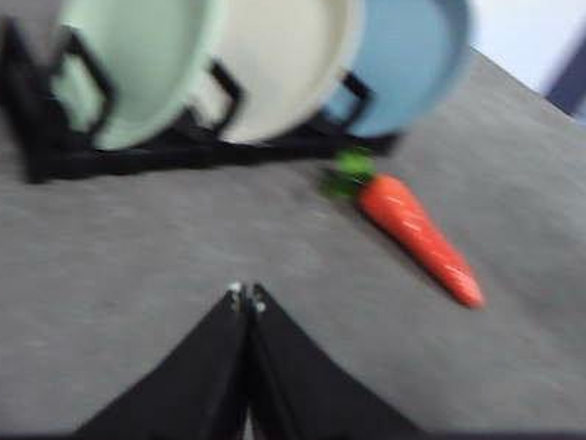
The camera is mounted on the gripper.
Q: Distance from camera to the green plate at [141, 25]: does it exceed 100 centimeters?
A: No.
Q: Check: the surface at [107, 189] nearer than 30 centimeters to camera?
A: No.
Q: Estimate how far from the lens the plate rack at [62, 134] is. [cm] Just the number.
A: 48.6
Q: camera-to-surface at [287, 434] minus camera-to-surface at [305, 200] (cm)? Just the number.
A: -51.3
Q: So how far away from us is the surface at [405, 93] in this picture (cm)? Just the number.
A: 67.3
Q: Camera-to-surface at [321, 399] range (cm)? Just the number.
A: 8.9
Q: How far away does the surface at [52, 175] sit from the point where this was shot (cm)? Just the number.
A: 48.7
